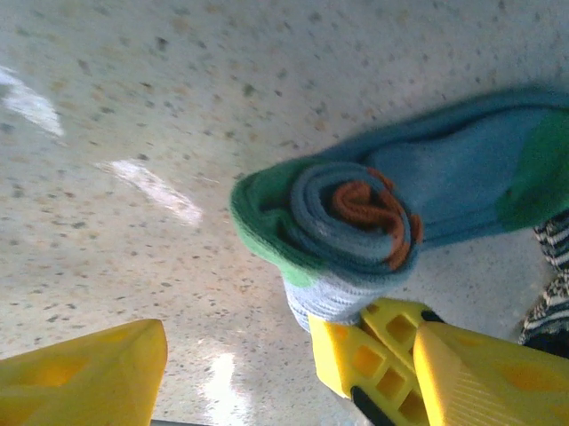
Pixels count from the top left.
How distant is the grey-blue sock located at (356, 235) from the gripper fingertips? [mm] 35 mm.
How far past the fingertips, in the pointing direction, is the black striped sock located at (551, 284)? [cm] 18.6 cm.
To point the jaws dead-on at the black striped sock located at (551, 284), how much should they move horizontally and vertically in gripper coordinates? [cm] 24.0 cm right, then 12.8 cm down.
